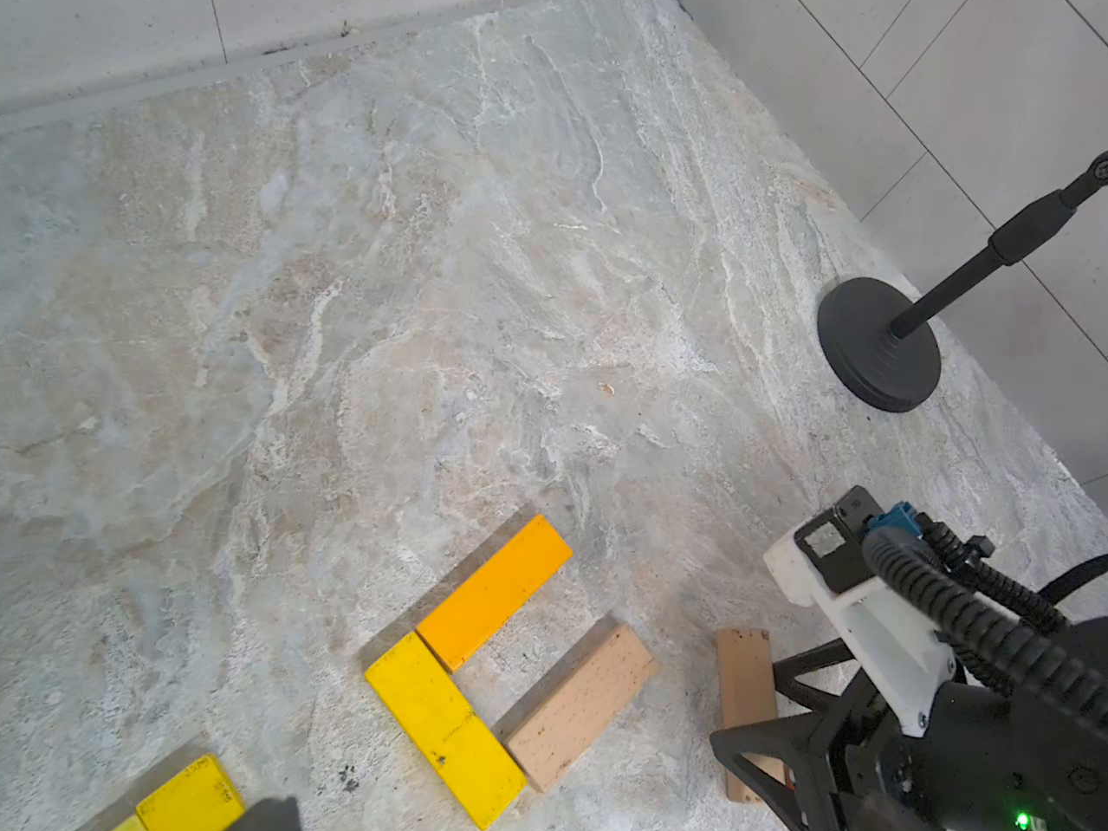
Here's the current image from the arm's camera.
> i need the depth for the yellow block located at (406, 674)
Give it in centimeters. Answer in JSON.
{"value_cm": 27.8}
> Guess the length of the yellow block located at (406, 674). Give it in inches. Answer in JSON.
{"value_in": 3.5}
